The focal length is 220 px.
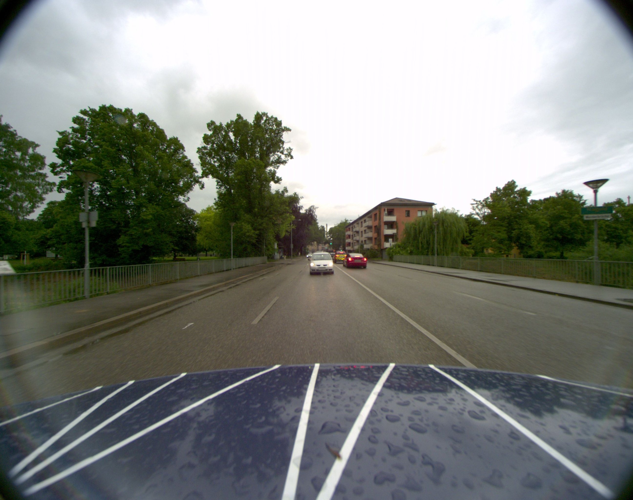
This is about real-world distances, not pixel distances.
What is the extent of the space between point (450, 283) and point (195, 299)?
11832 millimetres

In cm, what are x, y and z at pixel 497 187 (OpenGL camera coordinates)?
(3141, 1140, -3879)

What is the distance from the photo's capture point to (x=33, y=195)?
4128 centimetres

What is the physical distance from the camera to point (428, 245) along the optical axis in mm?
32943

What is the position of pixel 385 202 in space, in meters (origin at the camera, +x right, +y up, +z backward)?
(14.34, 10.48, -46.78)

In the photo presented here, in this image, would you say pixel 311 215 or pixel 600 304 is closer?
pixel 600 304

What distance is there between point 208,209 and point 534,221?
63704 mm

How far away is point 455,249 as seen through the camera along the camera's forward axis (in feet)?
109

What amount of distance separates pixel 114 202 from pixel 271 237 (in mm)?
21024

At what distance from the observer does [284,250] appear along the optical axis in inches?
1942

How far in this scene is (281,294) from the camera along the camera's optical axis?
8.86 m

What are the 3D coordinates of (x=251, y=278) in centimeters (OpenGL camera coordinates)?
(-440, -172, -1468)

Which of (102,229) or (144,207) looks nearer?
(102,229)

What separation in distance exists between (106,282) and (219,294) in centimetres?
385

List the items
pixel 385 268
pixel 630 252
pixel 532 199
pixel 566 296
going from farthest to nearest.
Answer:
1. pixel 532 199
2. pixel 630 252
3. pixel 385 268
4. pixel 566 296

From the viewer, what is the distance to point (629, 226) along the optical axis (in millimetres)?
39086

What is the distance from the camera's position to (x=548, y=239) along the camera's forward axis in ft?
124

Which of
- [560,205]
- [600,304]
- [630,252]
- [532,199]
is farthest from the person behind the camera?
[560,205]

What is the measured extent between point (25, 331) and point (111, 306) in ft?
7.01

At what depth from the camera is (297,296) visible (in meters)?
8.23

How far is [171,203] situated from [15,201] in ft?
118

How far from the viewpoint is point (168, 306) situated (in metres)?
6.94
